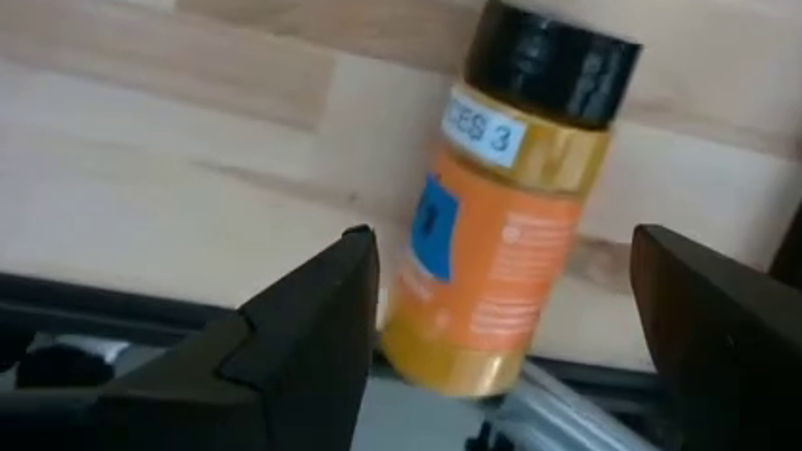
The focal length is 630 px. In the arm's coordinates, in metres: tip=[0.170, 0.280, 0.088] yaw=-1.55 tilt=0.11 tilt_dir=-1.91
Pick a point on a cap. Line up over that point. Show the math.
Cap: pixel (550, 65)
Where the gripper would land: (479, 141)
Gap right in the picture ~ 0.018 m
Gap up in the picture ~ 0.020 m
Picture right, in the arm's axes = (cos(yaw), sin(yaw)) = (cos(-1.55), sin(-1.55)) = (0.021, -1.000)
Picture up, in the arm's axes = (-sin(yaw), cos(yaw)) = (1.000, 0.021)
Move = gap right * picture right + gap up * picture up = 0.018 * (0.021, -1.000) + 0.020 * (1.000, 0.021) = (0.020, -0.018) m
Goal = tip + move = (0.170, 0.280) + (0.020, -0.018) = (0.190, 0.262) m
Length of the move = sqrt(0.020**2 + (-0.018)**2) = 0.027 m
Lined up before moving (within 0.02 m)? 0.027 >= 0.02, so no
